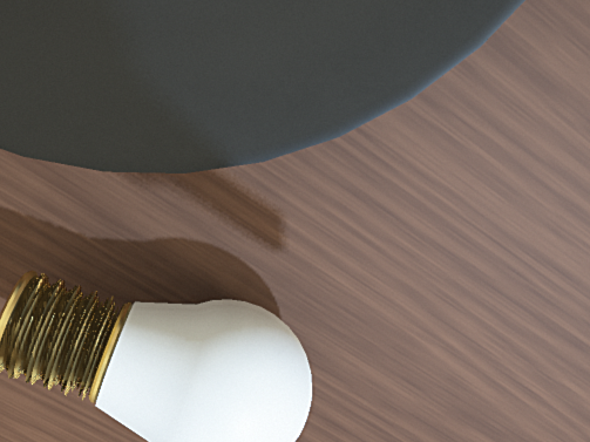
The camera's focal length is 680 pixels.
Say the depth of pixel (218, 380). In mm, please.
149
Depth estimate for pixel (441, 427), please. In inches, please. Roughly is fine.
8
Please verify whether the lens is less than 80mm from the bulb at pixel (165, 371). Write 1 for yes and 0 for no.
0
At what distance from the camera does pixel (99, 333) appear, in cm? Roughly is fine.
16
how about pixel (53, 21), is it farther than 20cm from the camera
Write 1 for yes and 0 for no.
0
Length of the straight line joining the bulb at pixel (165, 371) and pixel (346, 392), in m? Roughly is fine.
0.06
